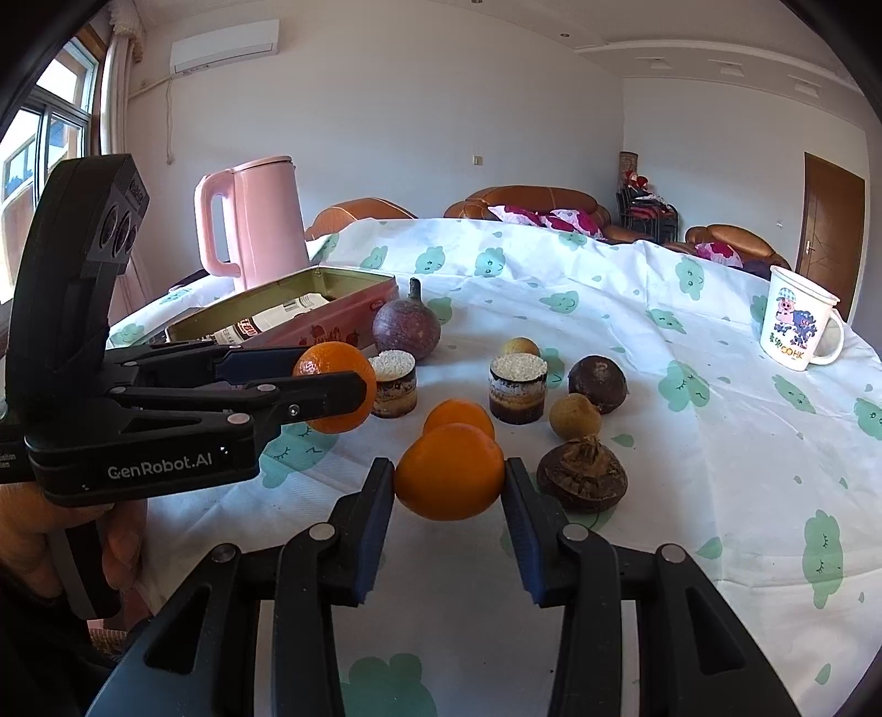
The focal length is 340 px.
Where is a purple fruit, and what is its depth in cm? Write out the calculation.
Position in the image: (405, 325)
Edges: (387, 303), (432, 350)
Apparent span = sqrt((432 - 387)^2 + (350 - 303)^2) = 65 px
Physical span: about 4.7 cm
Depth = focal length * physical span / apparent span = 340 * 4.7 / 65 = 24.6 cm
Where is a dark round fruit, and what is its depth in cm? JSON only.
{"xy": [595, 376], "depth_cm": 19.2}
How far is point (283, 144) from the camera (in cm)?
176.5
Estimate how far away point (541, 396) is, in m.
0.189
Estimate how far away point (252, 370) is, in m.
0.155
